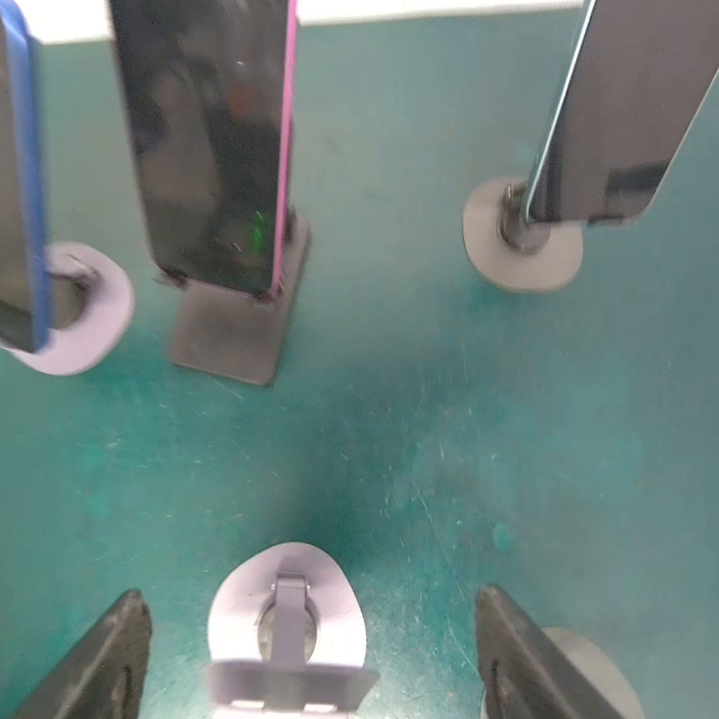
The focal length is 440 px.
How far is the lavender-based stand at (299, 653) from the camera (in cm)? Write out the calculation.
Physical size ≈ 8.6 cm
Edge pixels: (210, 652), (365, 654)
Apparent size = √((365 − 210)² + (654 − 652)²) = 155 px
Distance from the camera = focal length × physical size ÷ apparent size = 440 × 8.6 ÷ 155 = 24.4 cm
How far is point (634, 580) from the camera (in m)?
0.251
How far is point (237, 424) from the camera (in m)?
0.277
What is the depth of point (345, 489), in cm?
26.6
